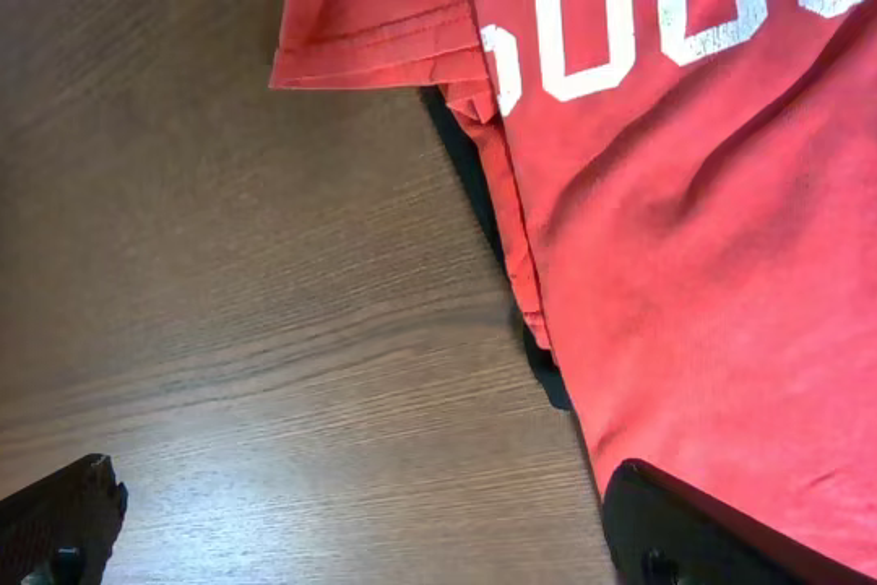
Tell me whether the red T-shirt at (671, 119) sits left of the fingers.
Nope
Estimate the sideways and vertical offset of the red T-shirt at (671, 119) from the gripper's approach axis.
9.7 cm to the right, 5.2 cm up
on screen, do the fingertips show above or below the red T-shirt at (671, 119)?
Below
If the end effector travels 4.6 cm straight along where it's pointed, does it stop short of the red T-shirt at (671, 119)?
Yep
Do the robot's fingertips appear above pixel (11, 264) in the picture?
Nope
